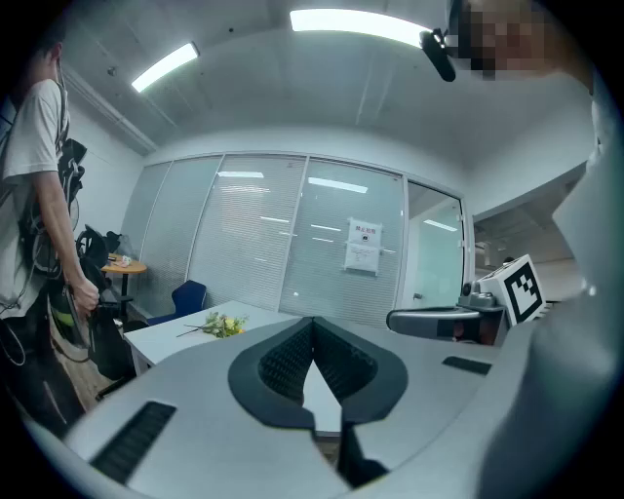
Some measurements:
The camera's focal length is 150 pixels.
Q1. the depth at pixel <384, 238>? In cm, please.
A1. Its depth is about 133.0 cm.

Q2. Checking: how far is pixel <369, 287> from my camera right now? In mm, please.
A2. The depth is 1272 mm.

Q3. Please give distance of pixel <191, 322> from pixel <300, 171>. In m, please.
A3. Best guess: 1.603 m.

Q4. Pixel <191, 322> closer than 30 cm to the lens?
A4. No

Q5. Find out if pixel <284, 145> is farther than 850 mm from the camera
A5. Yes

